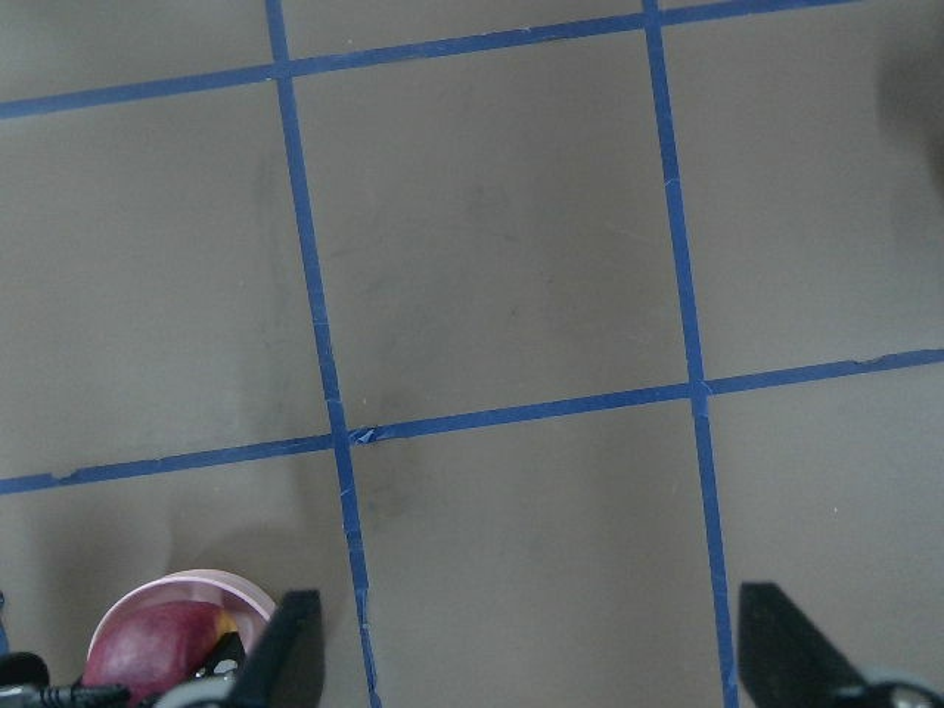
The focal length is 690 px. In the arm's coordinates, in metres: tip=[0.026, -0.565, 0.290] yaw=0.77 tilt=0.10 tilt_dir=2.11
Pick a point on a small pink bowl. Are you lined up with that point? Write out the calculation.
Small pink bowl: pixel (221, 589)
Going straight down, the gripper lands at: (487, 444)
Error right in the image: about -0.161 m
Error up in the image: about -0.079 m
Image right, in the arm's axes = (cos(yaw), sin(yaw)) = (cos(0.77), sin(0.77)) = (0.718, 0.696)
Image up, in the arm's axes = (-sin(yaw), cos(yaw)) = (-0.696, 0.718)
Move = error right * image right + error up * image up = -0.161 * (0.718, 0.696) + (-0.079) * (-0.696, 0.718) = (-0.061, -0.169) m
Goal = tip + move = (0.026, -0.565) + (-0.061, -0.169) = (-0.035, -0.734) m
Distance to move = sqrt((-0.061)^2 + (-0.169)^2) = 0.180 m
Lined up (within 0.02 m)? 0.180 >= 0.02, so no
